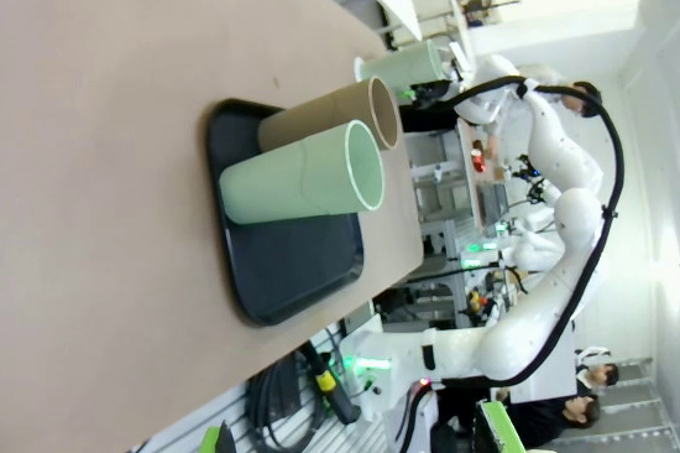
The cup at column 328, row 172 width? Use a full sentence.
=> A gripper closing on the cup at column 328, row 172 needs an opening of about 71 millimetres.
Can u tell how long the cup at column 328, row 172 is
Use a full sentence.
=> The estimated length of the cup at column 328, row 172 is 168 millimetres.
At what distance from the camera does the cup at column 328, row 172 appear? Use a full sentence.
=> The distance from the camera to the cup at column 328, row 172 is 393 millimetres.
